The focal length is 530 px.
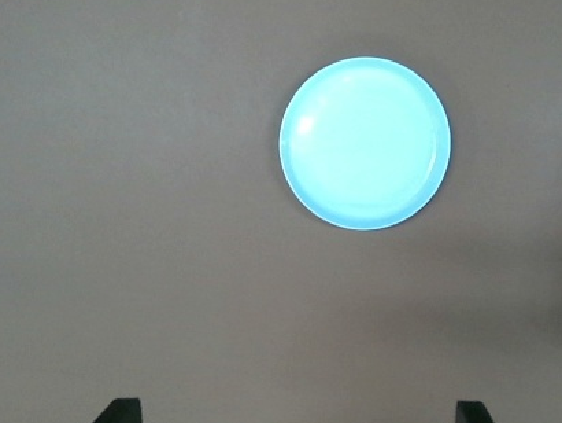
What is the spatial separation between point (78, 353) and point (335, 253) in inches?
12.99

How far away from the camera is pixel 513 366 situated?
0.595m

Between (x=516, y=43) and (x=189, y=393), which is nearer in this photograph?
(x=516, y=43)

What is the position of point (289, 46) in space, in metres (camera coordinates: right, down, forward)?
(0.011, -0.181, 0.592)

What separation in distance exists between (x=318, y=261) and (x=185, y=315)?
16.9cm

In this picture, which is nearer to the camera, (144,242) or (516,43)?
(516,43)

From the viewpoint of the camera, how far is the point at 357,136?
588 mm

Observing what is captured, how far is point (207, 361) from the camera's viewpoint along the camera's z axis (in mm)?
636

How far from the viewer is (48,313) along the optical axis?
0.652m

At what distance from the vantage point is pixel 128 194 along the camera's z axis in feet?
2.060

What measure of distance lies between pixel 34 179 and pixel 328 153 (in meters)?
0.338

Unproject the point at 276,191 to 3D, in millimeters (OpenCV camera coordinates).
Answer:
(-4, -22, 609)

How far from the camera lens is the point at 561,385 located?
59.1 centimetres

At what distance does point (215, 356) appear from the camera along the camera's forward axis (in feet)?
2.080

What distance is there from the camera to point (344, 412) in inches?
24.53

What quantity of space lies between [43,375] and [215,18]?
18.36 inches

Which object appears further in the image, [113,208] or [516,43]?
[113,208]

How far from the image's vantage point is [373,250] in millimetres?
602

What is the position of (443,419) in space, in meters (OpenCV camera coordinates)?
(0.194, 0.249, 0.611)

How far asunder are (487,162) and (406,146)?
0.308 feet

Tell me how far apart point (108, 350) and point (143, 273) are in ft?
0.342
